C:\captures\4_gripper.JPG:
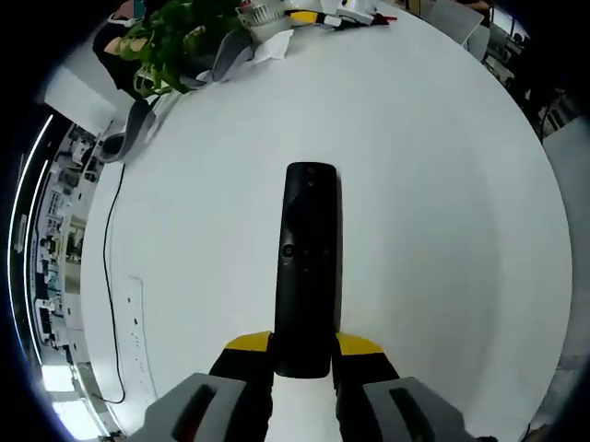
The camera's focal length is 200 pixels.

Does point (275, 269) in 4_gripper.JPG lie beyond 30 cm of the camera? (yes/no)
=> no
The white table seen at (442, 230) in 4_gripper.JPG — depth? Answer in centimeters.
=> approx. 11.6 cm
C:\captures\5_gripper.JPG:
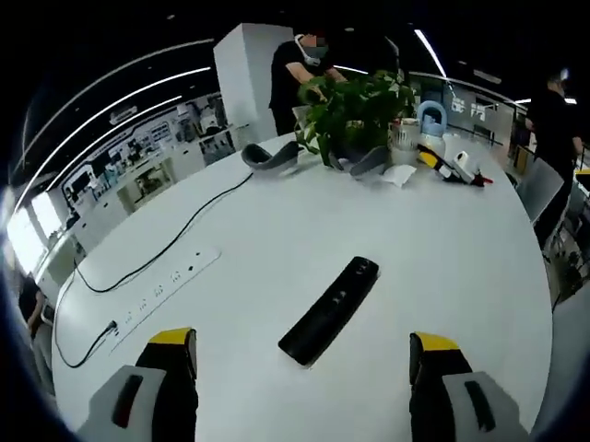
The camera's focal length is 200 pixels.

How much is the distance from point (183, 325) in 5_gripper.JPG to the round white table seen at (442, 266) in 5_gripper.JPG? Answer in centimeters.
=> approx. 36.5 cm
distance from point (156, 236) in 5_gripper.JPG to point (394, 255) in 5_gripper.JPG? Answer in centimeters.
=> approx. 51.7 cm
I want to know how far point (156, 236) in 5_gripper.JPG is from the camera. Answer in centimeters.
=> approx. 38.6 cm
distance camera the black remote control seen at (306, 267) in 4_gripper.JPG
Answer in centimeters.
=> approx. 11.3 cm
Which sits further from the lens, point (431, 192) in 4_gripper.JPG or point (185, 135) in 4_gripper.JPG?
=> point (185, 135) in 4_gripper.JPG
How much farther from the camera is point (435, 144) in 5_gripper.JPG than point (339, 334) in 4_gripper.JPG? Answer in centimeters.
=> 33.3 cm
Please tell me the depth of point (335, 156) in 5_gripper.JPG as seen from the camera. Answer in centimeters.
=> approx. 46.7 cm
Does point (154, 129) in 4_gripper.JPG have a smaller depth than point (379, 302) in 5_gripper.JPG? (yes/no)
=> no
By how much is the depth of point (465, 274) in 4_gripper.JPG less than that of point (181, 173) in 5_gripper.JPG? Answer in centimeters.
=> 163.2 cm
